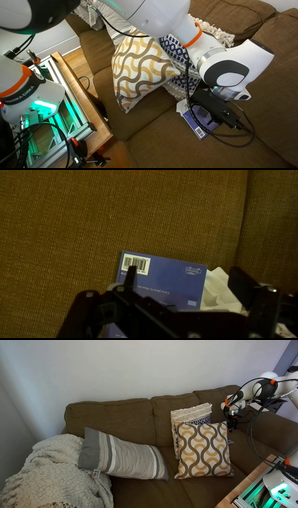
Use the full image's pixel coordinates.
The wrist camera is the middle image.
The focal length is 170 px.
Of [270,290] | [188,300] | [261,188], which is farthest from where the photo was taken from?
[261,188]

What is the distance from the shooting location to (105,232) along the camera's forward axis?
32.3 cm

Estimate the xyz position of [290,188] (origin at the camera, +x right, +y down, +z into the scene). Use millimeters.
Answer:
(281, -132, 342)

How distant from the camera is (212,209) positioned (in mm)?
331

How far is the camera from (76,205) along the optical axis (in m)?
0.327

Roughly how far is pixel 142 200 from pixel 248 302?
25.8 centimetres

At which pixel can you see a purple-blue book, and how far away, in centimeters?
(172, 280), 29.1 centimeters

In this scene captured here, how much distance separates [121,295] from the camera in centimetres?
10.8

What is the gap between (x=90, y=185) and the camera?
1.078ft

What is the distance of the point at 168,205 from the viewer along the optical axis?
1.074 ft

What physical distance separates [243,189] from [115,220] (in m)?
0.264

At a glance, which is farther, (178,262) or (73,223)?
(73,223)

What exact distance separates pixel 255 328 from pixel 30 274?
1.201ft

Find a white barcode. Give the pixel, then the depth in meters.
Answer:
(139, 260), 0.305 meters

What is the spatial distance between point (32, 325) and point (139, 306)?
1.063ft

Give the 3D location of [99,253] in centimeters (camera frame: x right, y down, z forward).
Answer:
(-9.5, -0.2, 32.2)

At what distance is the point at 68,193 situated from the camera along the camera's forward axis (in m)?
0.328

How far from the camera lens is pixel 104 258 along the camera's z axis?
321 millimetres

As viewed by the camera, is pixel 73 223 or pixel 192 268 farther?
pixel 73 223
